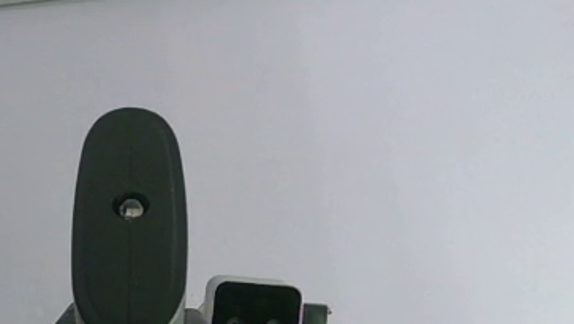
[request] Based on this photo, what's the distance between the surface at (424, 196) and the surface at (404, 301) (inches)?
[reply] The estimated distance from the surface at (404, 301) to the surface at (424, 196) is 5.3 in.
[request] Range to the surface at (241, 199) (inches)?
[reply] From the viewpoint of this photo, the surface at (241, 199) is 34.4 in away.
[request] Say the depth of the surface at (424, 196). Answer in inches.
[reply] The distance from the camera to the surface at (424, 196) is 35.9 in.
